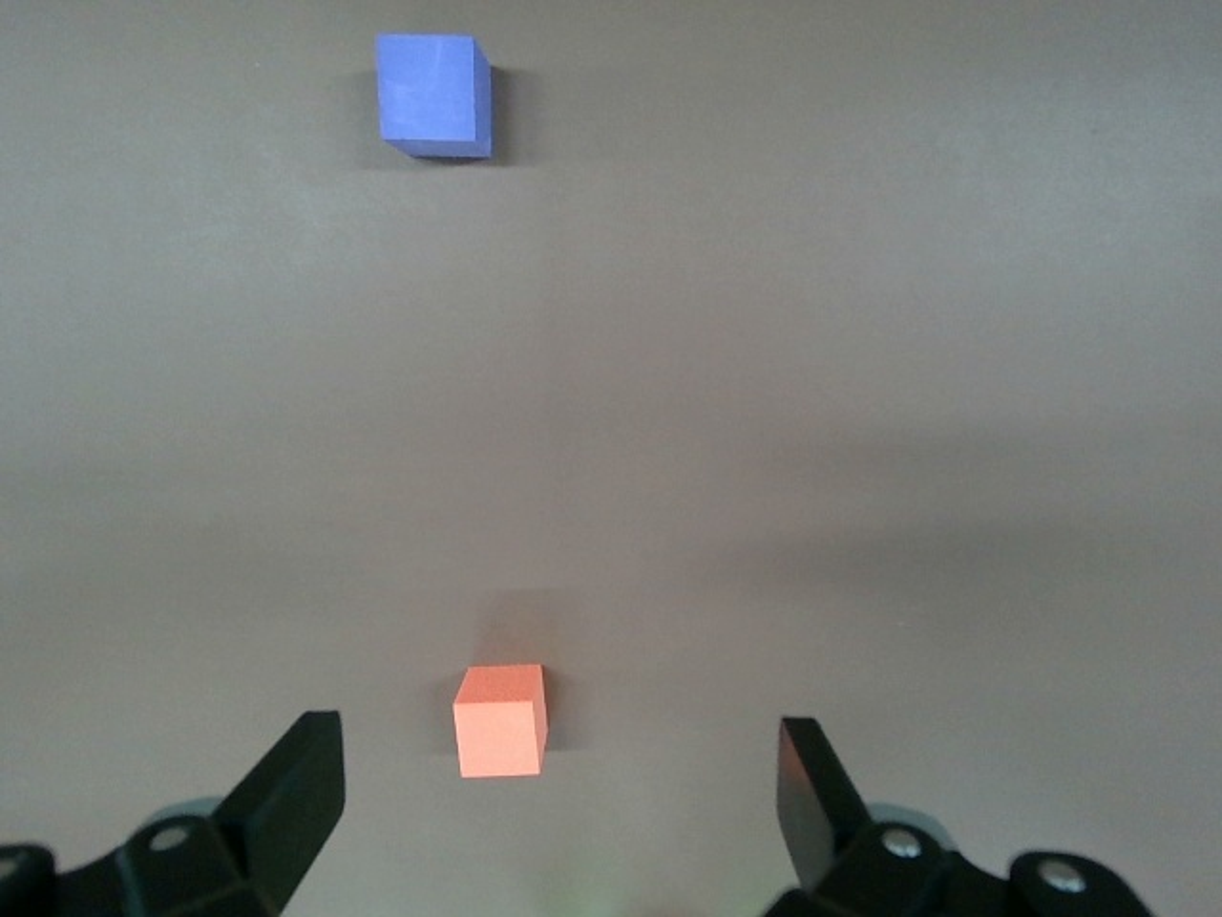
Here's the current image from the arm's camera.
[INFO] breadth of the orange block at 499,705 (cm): 6.7
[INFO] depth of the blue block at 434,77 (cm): 45.3
